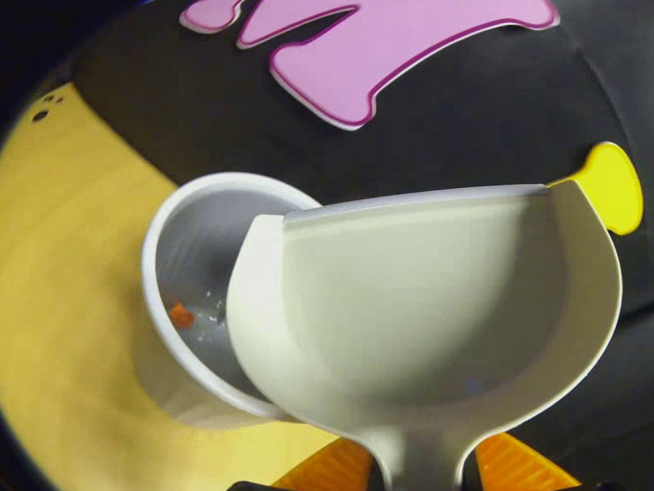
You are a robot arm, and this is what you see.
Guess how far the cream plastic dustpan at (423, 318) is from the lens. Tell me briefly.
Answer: Roughly 146 millimeters.
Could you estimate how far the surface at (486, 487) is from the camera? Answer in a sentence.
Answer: It's roughly 55 millimeters from the lens.
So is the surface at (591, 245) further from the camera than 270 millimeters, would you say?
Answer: no
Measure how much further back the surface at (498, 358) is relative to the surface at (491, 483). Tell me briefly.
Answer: Approximately 64 millimeters.
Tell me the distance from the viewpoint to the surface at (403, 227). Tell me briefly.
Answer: Estimated at 170 millimeters.
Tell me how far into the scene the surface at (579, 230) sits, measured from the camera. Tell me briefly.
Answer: 119 millimeters from the camera.
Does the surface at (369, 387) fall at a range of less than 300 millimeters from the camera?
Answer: yes
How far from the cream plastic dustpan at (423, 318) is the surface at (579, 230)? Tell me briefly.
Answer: Roughly 101 millimeters.
